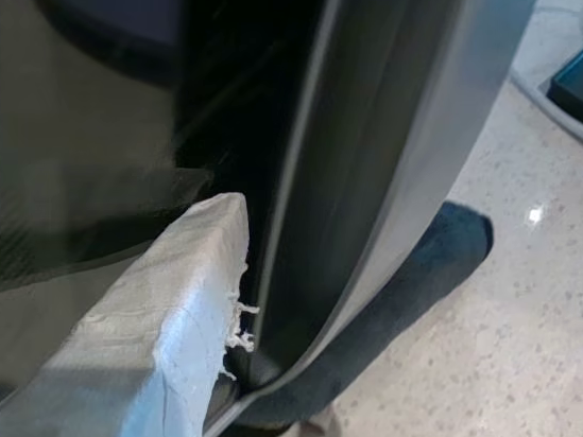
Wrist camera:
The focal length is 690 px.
**Question:** Does the surface at <567, 407> or the curved silver handle strip at <366, 141> sit farther from the camera?
**Answer:** the surface at <567, 407>

**Question:** i need the depth for the surface at <461, 51>
**Answer:** 4.1 in

**Question:** Distance to the surface at <470, 326> exceeds distance to the surface at <328, 238> by how much?
**Answer:** 6.4 in

**Question:** Need depth of the surface at <243, 425> from the camera.
**Answer:** 9.8 in

**Question:** How far from the camera would you say the surface at <125, 407> is?
**Answer:** 3.2 in

**Question:** I need to know if the surface at <283, 367> is closer than 10 in to the camera.
**Answer:** yes

